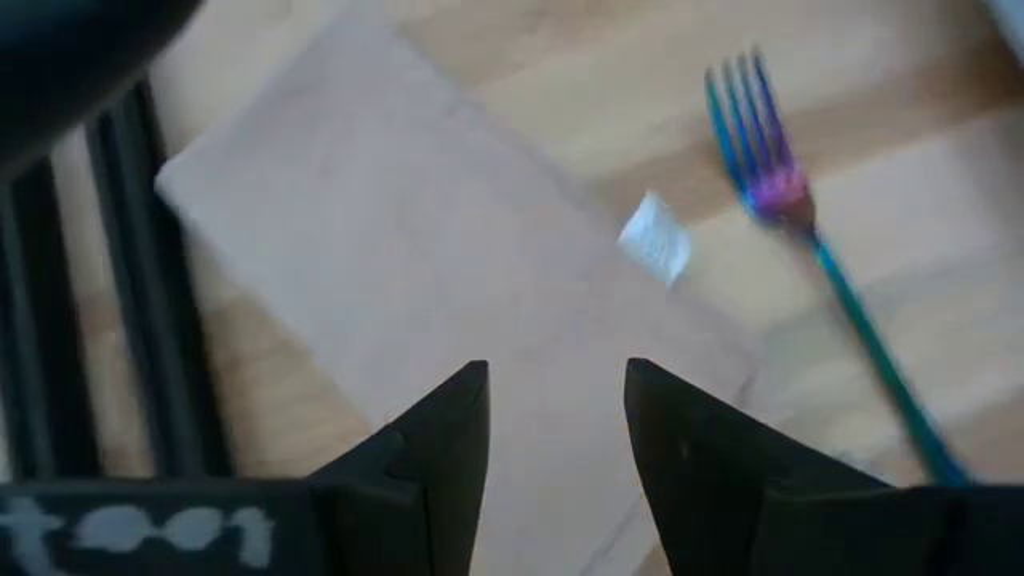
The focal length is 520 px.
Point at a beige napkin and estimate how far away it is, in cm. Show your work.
Position in the image: (407, 234)
Endpoints: (358, 402), (583, 207)
Apparent size = sqrt((583 - 358)^2 + (402 - 207)^2) = 298 px
True size ≈ 11.6 cm
Distance from the camera = focal length * true size / apparent size = 520 * 11.6 / 298 = 20.2 cm
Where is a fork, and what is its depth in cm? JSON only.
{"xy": [762, 167], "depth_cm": 19.6}
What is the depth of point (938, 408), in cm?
17.8
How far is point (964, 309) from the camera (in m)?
0.182
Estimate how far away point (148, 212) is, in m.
0.212
